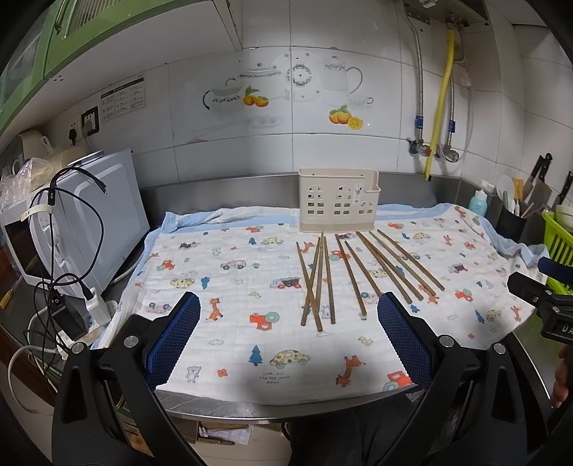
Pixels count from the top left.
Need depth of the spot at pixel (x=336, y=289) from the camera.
36.6 centimetres.
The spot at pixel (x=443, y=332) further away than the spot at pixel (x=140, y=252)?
Nope.
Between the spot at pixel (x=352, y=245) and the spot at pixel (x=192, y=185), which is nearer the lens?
The spot at pixel (x=352, y=245).
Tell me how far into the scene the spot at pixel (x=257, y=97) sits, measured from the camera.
48.9 centimetres.
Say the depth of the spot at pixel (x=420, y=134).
53.4 centimetres.
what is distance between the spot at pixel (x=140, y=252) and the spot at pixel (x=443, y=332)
66.4 centimetres.
